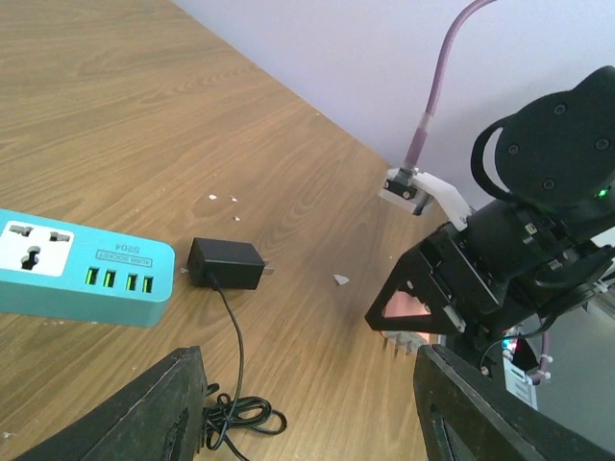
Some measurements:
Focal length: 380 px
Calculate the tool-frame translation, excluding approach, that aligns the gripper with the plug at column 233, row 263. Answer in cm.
5.3 cm to the left and 6.6 cm down.

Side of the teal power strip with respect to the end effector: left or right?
Left.

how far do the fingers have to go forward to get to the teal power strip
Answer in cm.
11.1 cm.

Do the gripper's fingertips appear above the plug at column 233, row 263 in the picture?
No.

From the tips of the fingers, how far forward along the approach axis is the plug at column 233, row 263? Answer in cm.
16.8 cm.

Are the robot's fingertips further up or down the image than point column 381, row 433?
Up.

